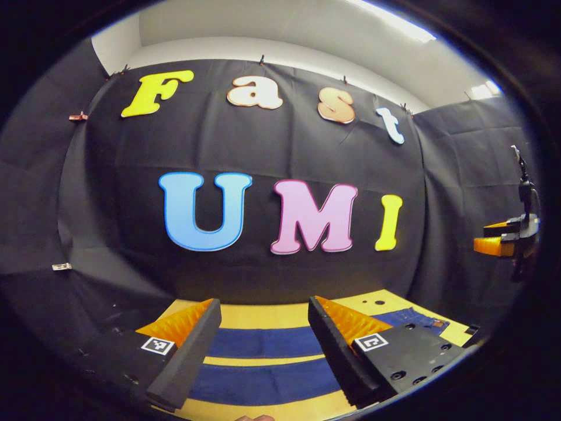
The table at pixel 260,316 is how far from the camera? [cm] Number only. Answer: 60.6
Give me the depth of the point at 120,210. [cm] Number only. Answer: 50.9
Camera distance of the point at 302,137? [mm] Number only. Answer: 627
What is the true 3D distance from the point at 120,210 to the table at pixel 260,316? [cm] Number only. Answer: 70.7
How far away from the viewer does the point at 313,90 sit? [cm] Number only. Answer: 63.5
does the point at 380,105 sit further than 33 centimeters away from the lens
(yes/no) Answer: Yes
